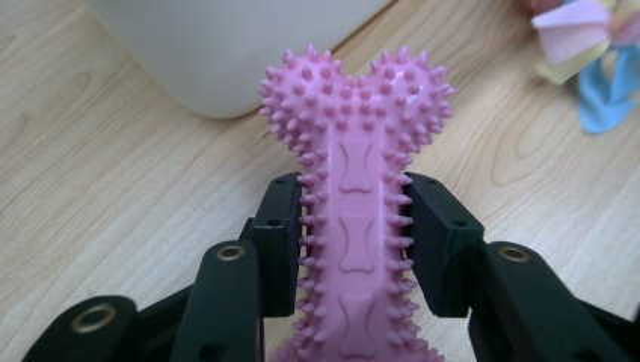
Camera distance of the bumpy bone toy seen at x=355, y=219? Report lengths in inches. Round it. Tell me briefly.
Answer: That's 3 inches.
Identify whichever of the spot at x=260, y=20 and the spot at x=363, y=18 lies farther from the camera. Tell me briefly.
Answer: The spot at x=363, y=18, by depth.
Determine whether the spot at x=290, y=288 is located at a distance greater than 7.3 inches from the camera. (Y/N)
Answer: N
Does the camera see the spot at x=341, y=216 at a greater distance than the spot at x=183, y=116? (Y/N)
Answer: N
